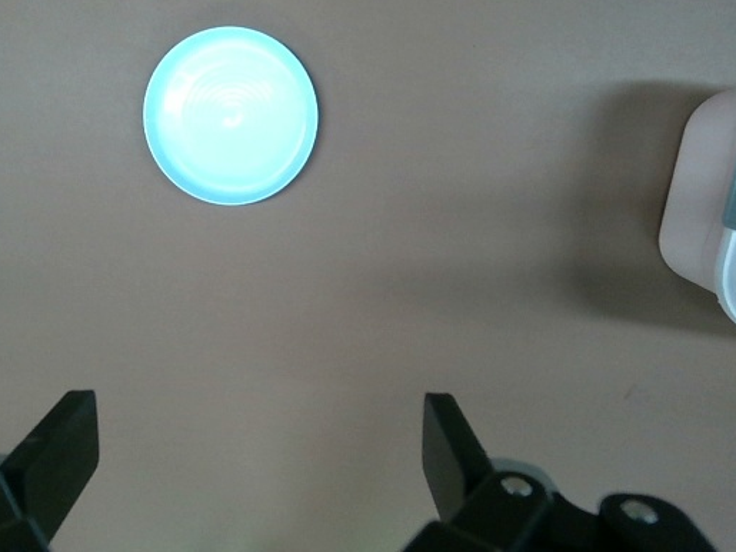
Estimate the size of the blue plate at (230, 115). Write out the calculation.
True size ≈ 18.7 cm
Edges: (230, 26), (230, 205)
Size in the image = 205 - 26 = 179 px
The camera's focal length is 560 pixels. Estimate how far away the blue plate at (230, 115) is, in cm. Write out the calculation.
Distance = focal length · true size / size in the image = 560 · 18.7 / 179 = 58.5 cm
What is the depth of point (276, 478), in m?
0.659
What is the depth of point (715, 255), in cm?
48.1
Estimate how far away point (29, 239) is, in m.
0.633
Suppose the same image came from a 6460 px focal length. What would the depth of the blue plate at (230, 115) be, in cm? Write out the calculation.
Distance = focal length · true size / size in the image = 6460 · 18.7 / 179 = 674.9 cm
